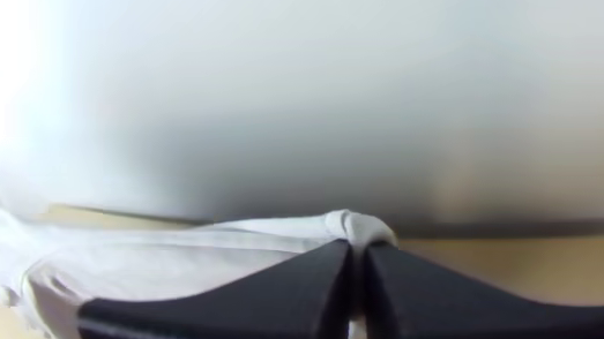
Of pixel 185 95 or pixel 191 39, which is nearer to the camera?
pixel 191 39

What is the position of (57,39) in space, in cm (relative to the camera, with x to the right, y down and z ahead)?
(-34.2, -16.7, 44.8)

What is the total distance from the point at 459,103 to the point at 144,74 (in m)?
0.377

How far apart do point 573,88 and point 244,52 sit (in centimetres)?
35.6

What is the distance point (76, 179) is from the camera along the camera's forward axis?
0.700 m

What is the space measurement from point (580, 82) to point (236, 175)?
18.42 inches

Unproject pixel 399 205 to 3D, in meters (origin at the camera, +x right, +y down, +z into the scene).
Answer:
(0.136, 0.052, 0.549)

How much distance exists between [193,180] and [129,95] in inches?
6.80

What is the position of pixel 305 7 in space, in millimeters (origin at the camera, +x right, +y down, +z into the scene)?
(0, -153, 354)

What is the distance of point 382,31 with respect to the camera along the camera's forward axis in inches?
14.01

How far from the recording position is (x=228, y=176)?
23.07 inches

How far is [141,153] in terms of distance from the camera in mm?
591

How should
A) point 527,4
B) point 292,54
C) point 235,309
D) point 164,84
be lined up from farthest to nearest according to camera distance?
1. point 164,84
2. point 292,54
3. point 527,4
4. point 235,309

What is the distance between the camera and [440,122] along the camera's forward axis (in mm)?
423

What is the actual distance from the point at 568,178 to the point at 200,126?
49.6 centimetres

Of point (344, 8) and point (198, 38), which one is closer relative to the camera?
point (344, 8)

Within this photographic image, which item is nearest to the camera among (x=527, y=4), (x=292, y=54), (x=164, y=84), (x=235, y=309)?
(x=235, y=309)

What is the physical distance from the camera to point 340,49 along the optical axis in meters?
0.382

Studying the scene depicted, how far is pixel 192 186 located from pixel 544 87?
518mm

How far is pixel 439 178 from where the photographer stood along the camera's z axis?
494 millimetres

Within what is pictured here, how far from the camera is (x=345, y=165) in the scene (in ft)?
1.684

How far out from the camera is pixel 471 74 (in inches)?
14.40

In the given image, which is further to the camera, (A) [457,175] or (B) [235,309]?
(A) [457,175]
